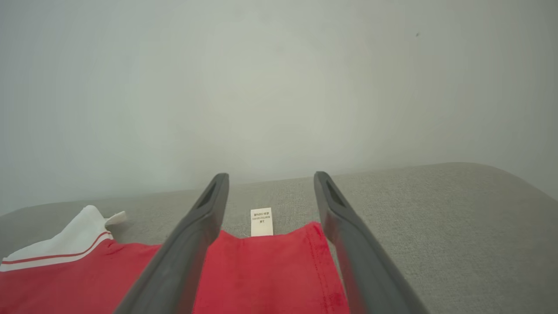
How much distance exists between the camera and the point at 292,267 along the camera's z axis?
0.207 metres

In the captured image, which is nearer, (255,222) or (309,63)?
(255,222)

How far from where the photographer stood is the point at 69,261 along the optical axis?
0.246 meters

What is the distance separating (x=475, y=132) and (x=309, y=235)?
0.471 m

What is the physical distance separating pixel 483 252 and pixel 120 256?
1.261 feet

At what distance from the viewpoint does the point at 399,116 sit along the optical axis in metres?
0.443

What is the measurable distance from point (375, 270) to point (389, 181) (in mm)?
303

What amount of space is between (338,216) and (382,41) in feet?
1.411

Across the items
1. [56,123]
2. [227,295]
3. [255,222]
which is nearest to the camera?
[227,295]

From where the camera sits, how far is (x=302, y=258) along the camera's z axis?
8.37 inches

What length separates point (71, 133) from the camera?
0.513 m

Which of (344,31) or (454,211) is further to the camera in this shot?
(344,31)

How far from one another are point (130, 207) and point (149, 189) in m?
0.222

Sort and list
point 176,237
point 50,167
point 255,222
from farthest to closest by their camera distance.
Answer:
point 50,167 > point 255,222 > point 176,237

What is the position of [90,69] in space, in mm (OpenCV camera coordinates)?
(-408, -221, 441)

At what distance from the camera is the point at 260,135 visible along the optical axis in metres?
0.483

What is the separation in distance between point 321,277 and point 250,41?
1.352 feet

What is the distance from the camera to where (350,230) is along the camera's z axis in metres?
0.075

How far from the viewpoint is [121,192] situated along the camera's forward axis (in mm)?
585

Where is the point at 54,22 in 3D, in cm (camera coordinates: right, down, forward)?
(-46.3, -30.7, 40.4)

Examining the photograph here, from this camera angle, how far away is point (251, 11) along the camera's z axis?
37.8 centimetres

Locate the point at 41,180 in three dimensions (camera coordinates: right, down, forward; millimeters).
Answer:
(-698, 25, 590)

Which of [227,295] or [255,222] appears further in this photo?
[255,222]
